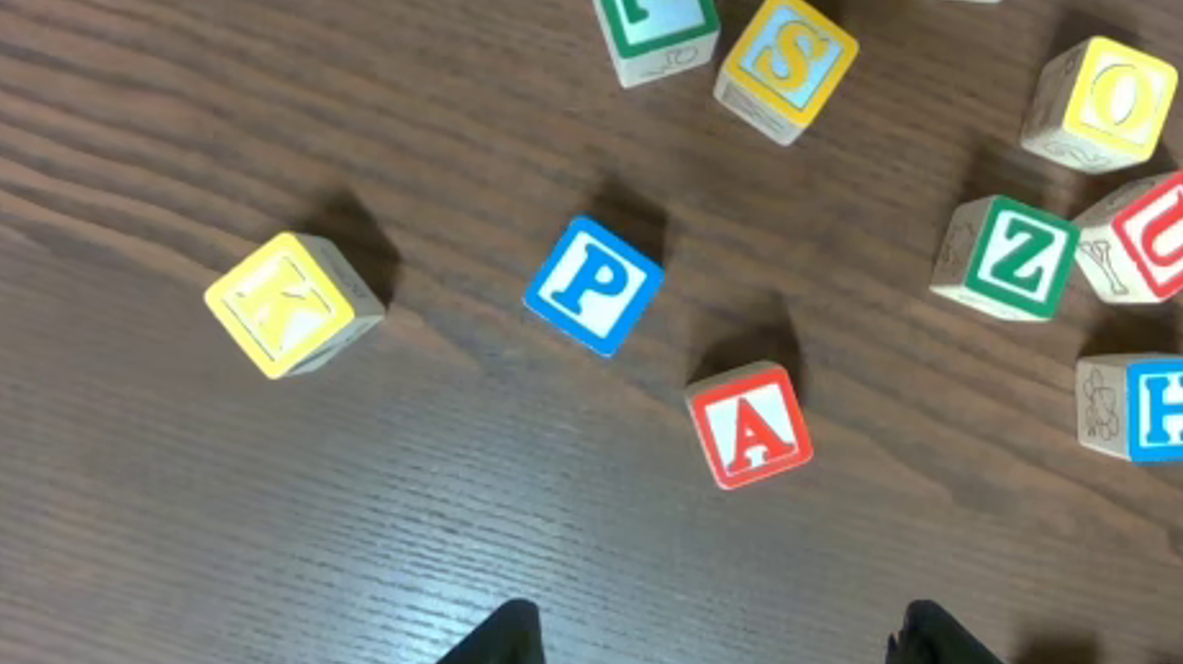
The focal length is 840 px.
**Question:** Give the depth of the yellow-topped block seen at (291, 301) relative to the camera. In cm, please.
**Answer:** 22.8 centimeters

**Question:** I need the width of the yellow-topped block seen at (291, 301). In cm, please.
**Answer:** 3.6 centimeters

